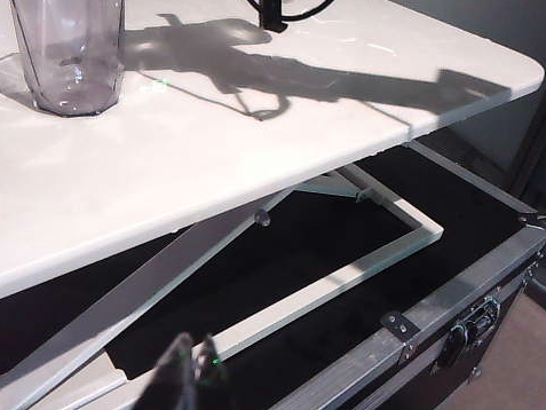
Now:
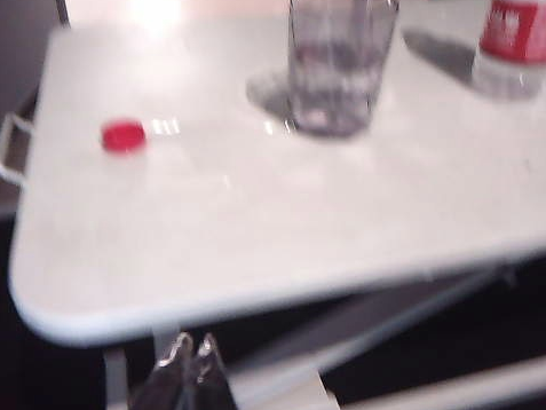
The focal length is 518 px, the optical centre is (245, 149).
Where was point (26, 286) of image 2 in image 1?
out of view
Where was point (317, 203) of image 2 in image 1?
[62, 183]
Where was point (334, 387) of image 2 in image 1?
[122, 365]
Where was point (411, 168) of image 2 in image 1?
[158, 137]
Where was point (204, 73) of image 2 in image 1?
out of view
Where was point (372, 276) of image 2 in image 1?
[118, 246]
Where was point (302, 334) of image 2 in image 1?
[82, 321]
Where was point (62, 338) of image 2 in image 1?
out of view
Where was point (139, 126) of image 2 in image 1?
out of view
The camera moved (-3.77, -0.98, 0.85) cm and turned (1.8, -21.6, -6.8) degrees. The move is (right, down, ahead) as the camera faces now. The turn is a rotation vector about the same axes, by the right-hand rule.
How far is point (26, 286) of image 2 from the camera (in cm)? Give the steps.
Same point in image 1: out of view, so can't triangulate
Depth ≈ 29.4 cm
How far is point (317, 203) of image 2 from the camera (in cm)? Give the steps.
Same point in image 1: (62, 183)
Lens distortion: small
Corrected for the turn = (62, 183) rotated by (-1.8, 21.6, 6.8) degrees = (260, 188)
Shift in x = 260 - 317 = -57 px
Pixels from centre = 260 - 245 = 15 px
Depth = (focal length × move right - pixels from centre × move ahead) / shift = (518 × (-3.77) - 15 × 0.85) / (-57) = (-1952.86 - 12.75) / (-57) = -1965.61 / (-57) = 34.5 cm
